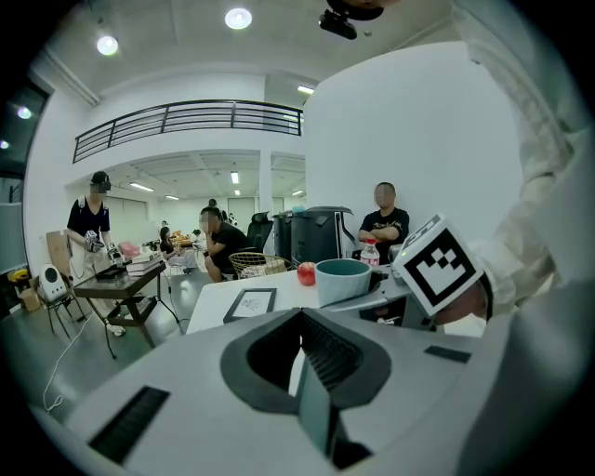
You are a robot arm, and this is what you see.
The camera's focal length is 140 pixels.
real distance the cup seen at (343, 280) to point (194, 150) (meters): 3.25
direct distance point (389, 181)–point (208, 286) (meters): 1.66
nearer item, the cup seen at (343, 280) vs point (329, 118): cup seen at (343, 280)
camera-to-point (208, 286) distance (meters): 0.44
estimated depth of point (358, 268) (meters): 0.21
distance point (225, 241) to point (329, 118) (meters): 2.46
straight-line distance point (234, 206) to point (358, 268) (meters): 5.83
